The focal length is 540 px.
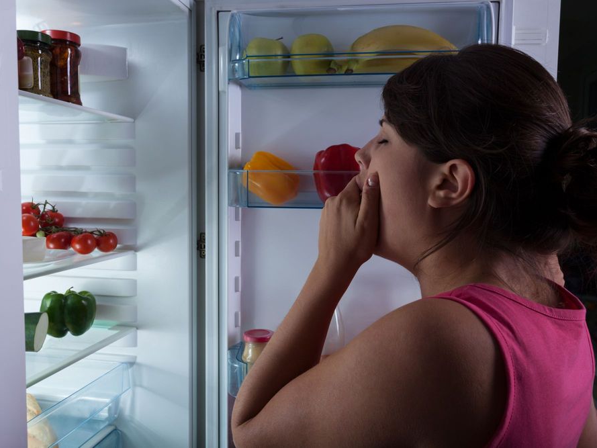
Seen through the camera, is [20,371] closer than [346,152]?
Yes

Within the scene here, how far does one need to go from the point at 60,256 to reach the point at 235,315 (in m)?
0.47

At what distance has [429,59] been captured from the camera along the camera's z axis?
0.75 metres

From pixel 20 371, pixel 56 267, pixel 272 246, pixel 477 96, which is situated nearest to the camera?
pixel 477 96

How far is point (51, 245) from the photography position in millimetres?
1431

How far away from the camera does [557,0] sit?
4.01 ft

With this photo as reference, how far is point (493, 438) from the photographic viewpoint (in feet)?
1.96

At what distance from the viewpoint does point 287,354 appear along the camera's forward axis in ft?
2.75

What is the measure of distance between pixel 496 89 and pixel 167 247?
105 cm

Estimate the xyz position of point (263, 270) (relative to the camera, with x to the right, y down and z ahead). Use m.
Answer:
(-0.10, 0.13, 1.46)

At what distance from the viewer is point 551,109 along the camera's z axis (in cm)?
69

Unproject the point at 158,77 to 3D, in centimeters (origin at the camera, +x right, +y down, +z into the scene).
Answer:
(-38, -40, 146)

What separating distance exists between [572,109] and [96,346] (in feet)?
4.50

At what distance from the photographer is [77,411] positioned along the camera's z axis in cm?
141

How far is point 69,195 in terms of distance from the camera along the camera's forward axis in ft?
5.19

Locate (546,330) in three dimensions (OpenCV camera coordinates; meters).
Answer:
(0.30, 0.13, 0.67)

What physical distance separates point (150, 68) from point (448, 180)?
3.40 ft

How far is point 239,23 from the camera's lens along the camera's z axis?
53.0 inches

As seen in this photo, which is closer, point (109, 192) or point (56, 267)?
point (56, 267)

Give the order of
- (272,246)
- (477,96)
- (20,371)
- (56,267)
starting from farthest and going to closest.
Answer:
1. (272,246)
2. (56,267)
3. (20,371)
4. (477,96)

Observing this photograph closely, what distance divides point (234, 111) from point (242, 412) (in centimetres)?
83

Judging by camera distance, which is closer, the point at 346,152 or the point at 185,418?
the point at 346,152

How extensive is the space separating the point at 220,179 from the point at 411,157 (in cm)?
76
